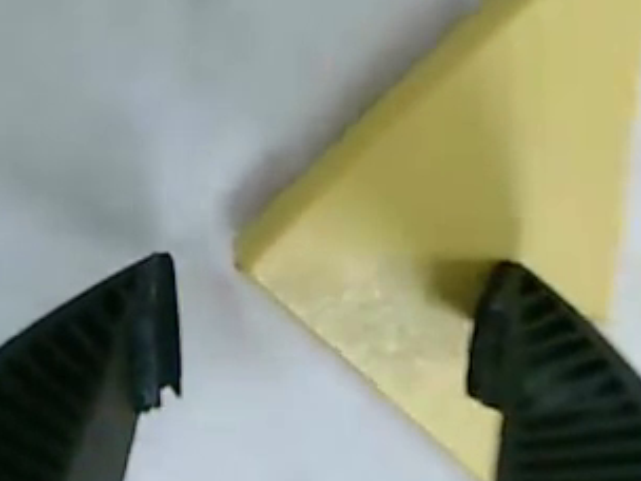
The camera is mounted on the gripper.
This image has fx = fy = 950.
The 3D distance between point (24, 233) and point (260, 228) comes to 3.2 cm.
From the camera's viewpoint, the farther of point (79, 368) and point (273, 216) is point (273, 216).
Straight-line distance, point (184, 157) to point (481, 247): 4.2 cm.
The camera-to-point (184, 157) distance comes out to 12.6 cm.
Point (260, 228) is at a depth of 13.0 cm.
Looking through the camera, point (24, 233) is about 12.8 cm away.
